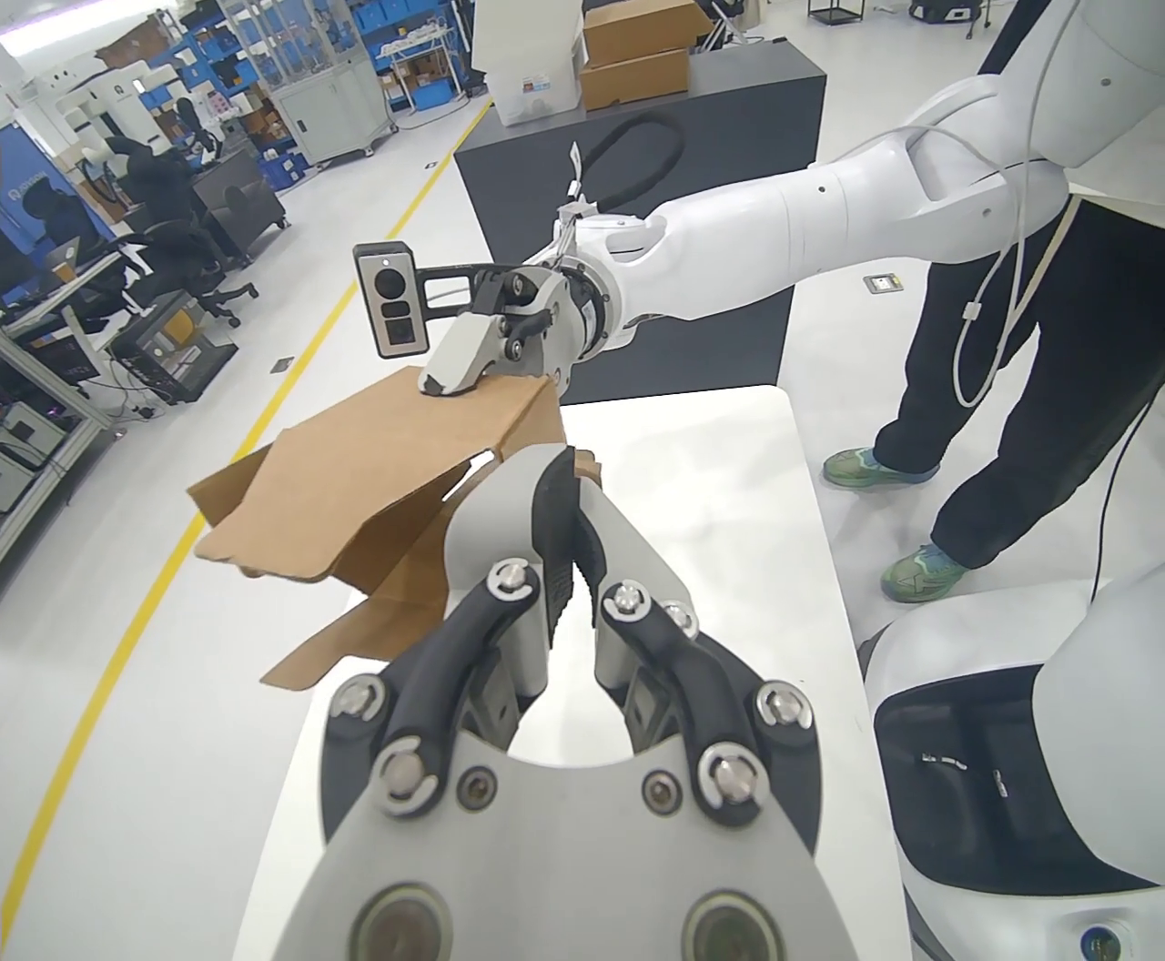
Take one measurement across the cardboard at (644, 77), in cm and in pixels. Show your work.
Real size ≈ 20.9 cm
Opposite edges: (581, 88), (688, 71)
Size in the image = √((688 − 581)² + (88 − 71)²) = 108 px
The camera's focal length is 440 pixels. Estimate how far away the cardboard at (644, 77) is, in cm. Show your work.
Distance = focal length × real size ÷ size in the image = 440 × 20.9 ÷ 108 = 85.1 cm
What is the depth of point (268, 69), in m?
4.311
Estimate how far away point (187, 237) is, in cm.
264.3
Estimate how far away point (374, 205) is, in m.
3.526
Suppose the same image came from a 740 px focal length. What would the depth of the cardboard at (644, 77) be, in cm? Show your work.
Distance = focal length × real size ÷ size in the image = 740 × 20.9 ÷ 108 = 143.2 cm
